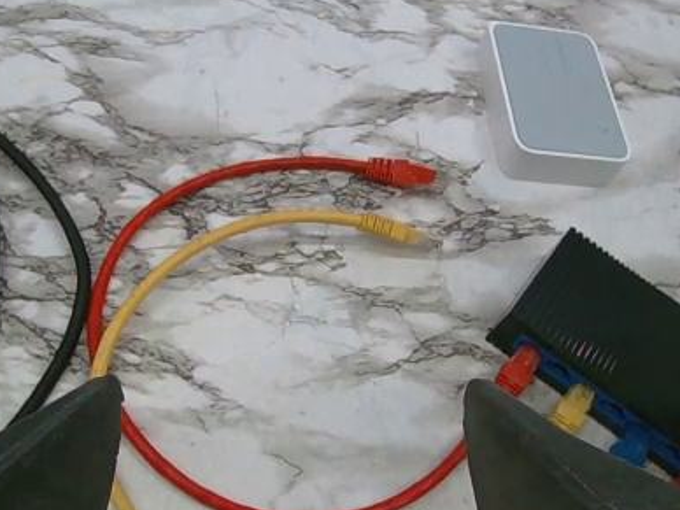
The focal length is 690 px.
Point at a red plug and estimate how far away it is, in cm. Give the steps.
Location: (384, 169)
Edges: (367, 167), (435, 178)
Size in the image = √((435 − 367)² + (178 − 167)²) = 69 px
Physical size ≈ 3.5 cm
Depth = focal length × physical size / size in the image = 690 × 3.5 / 69 = 35.0 cm
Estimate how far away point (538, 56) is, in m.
0.400
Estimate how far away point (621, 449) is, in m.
0.299
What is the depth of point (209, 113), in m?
0.365
